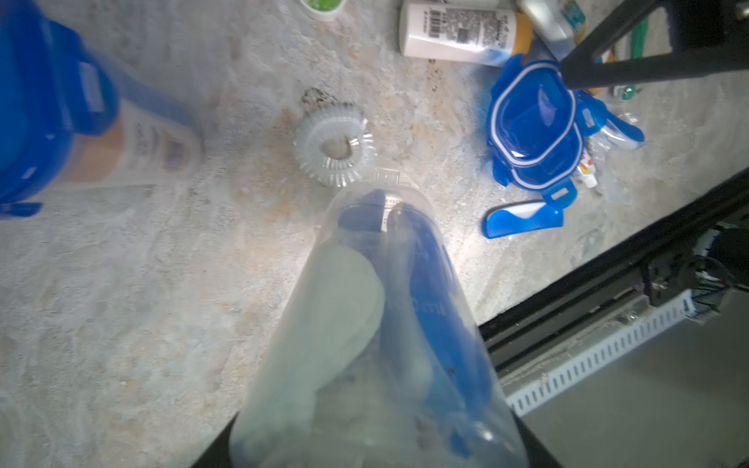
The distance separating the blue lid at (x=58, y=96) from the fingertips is 14.6 centimeters.
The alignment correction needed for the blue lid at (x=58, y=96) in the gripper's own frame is 10.8 centimeters left and 8.9 centimeters up.
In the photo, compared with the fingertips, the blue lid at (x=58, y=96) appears higher.
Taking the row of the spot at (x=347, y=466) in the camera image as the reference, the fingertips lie above it.
